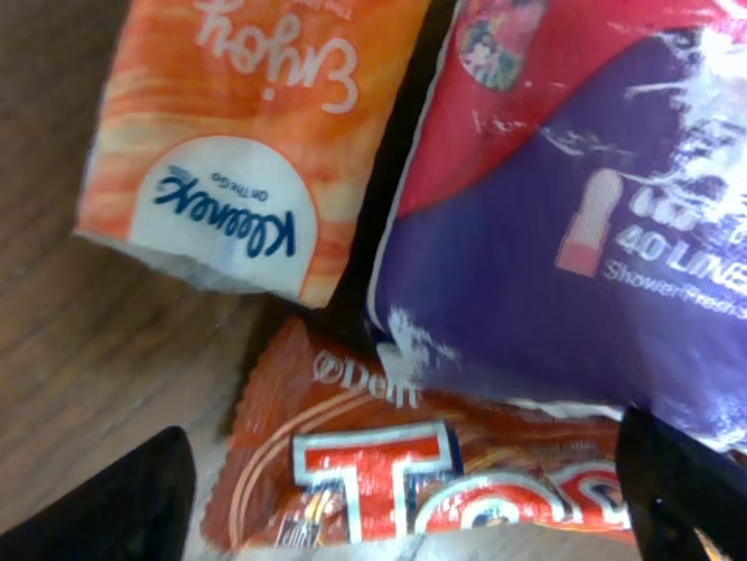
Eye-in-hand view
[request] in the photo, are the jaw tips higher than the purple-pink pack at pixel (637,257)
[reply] No.
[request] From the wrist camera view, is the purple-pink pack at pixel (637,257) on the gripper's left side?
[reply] No.
